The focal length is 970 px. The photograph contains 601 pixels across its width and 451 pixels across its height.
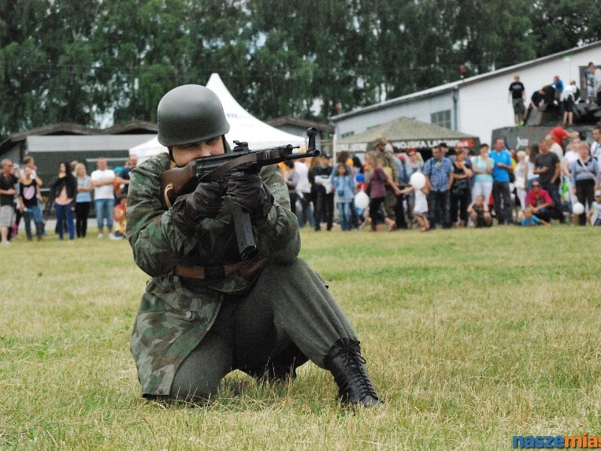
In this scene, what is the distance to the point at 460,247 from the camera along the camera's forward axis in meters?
14.8

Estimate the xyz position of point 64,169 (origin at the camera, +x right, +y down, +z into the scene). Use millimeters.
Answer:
(-5487, -1294, 22576)

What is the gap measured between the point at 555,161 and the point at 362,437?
58.8 ft

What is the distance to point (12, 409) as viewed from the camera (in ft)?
14.6

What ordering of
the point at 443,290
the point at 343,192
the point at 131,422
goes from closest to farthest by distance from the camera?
the point at 131,422, the point at 443,290, the point at 343,192

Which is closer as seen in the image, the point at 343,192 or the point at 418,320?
the point at 418,320

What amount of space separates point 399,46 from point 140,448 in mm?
57673

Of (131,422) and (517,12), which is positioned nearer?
(131,422)

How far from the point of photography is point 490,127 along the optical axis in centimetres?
3910

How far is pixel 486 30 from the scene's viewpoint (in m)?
59.3

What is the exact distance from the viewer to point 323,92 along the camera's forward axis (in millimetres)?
59563

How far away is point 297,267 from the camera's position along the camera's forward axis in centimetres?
437

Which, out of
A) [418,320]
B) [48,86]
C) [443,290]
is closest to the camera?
[418,320]

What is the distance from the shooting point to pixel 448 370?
5114 mm

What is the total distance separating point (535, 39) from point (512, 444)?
203 ft

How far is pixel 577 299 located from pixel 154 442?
16.7 feet

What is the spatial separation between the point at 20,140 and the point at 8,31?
55.2 feet

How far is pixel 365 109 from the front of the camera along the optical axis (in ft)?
146

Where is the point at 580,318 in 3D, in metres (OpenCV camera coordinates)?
(1.96, 0.65, 6.79)

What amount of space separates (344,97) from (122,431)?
186 feet

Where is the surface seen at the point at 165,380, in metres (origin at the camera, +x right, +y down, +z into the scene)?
(-0.61, 0.69, 4.34)

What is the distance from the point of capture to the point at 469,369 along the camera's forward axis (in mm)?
5121

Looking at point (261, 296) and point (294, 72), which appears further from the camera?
point (294, 72)
